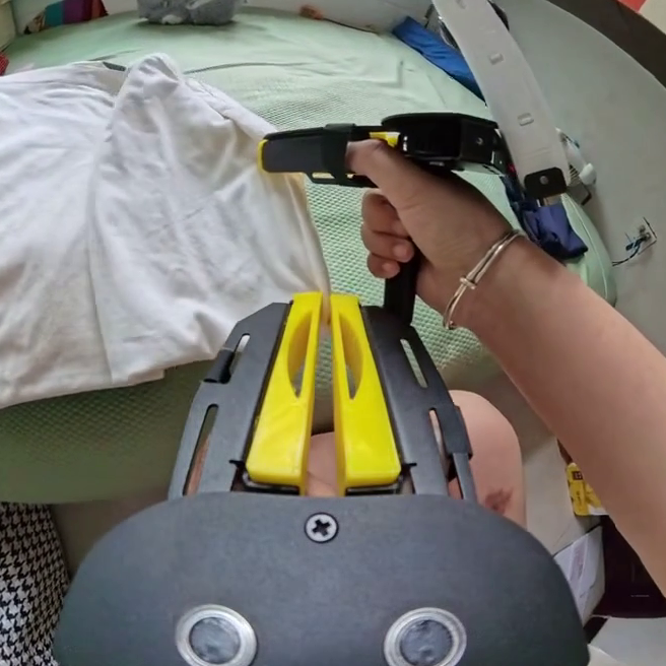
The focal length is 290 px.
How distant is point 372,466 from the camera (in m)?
0.07

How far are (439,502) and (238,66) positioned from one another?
35.07 inches

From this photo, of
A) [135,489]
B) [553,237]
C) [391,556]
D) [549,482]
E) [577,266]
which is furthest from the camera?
[549,482]

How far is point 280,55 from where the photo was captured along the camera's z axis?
0.61 meters

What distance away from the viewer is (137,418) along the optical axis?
260 millimetres

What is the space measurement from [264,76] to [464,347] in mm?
748

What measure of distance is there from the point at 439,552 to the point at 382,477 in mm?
23

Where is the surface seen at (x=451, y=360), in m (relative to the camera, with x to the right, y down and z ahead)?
(0.168, 0.041, 0.386)

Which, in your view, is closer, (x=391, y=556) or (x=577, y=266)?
(x=391, y=556)

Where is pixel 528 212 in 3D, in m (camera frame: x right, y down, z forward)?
(0.468, -0.276, 0.546)

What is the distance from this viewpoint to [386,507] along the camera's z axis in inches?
2.09

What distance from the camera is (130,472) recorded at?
260 mm

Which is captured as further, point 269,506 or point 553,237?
point 553,237

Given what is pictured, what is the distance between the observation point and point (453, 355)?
1.270ft

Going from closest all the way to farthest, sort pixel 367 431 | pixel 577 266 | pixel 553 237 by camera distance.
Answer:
pixel 367 431, pixel 553 237, pixel 577 266

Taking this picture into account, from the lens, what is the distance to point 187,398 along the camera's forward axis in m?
0.28

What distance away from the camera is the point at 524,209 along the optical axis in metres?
0.55

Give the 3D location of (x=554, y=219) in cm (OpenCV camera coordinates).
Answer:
(56.3, -27.2, 55.4)

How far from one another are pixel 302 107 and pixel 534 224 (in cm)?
58.8

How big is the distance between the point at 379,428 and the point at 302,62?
996 mm

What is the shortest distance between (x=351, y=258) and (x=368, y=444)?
332 millimetres

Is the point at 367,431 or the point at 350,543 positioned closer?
the point at 350,543

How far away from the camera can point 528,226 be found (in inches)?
21.47
